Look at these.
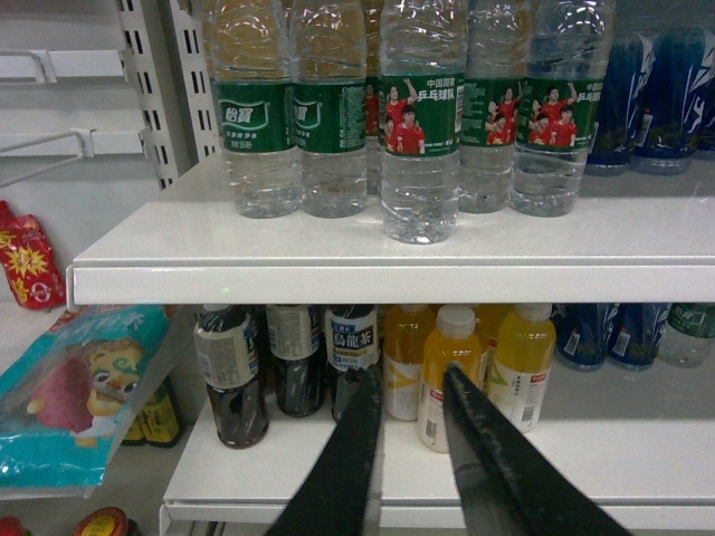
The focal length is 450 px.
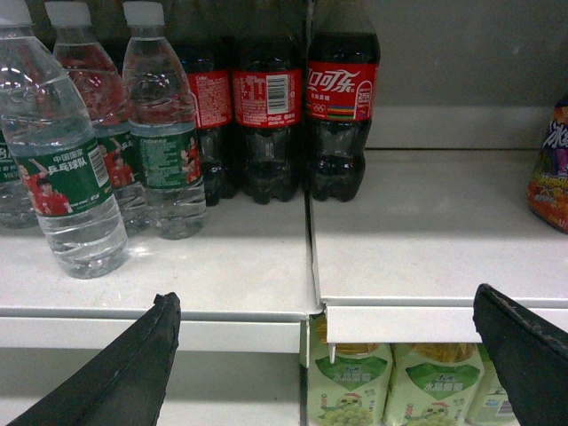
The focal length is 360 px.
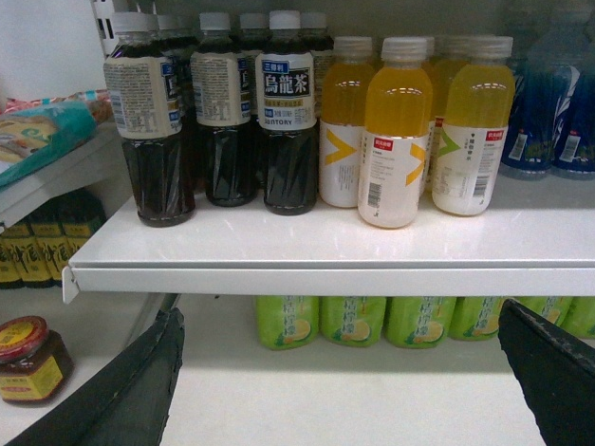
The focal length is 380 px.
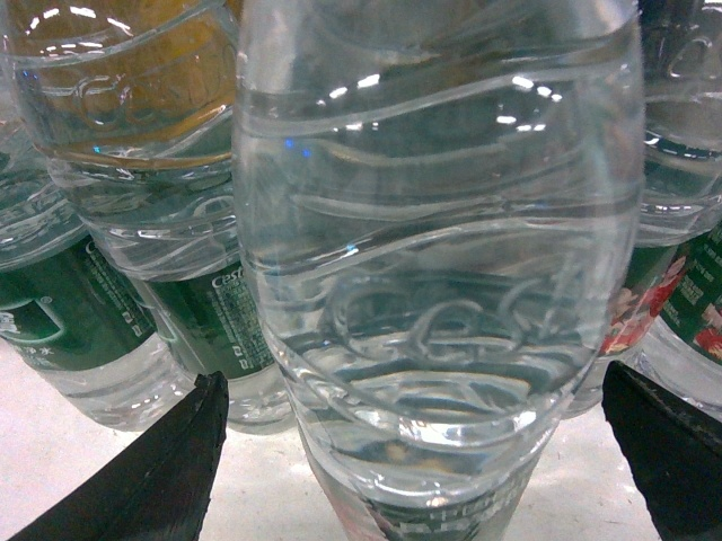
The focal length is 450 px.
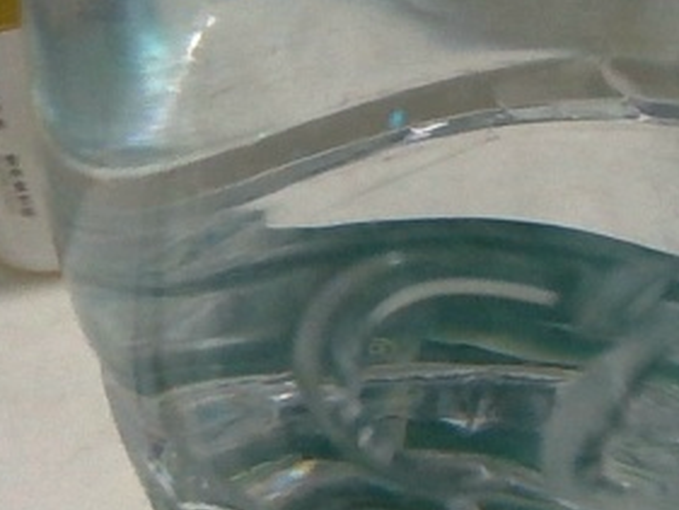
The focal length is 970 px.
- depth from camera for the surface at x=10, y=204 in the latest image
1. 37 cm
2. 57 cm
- 1. 37 cm
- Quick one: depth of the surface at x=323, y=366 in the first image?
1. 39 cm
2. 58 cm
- 2. 58 cm
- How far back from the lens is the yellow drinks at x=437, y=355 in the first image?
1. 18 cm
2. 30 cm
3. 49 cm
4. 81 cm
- 3. 49 cm
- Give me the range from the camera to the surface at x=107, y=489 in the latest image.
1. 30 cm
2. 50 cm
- 1. 30 cm
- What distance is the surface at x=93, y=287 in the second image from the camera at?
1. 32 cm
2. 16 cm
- 1. 32 cm
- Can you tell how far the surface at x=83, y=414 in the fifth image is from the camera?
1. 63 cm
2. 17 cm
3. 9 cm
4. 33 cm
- 4. 33 cm
